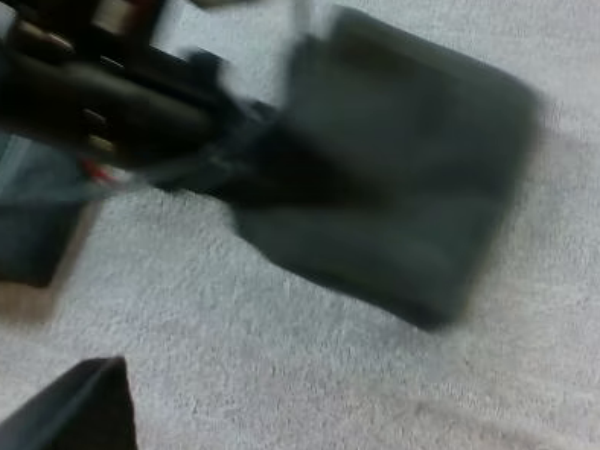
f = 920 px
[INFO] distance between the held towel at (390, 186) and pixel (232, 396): 0.15m
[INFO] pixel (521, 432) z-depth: 0.46m
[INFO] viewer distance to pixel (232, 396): 0.54m
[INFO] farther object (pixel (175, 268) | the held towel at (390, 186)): pixel (175, 268)
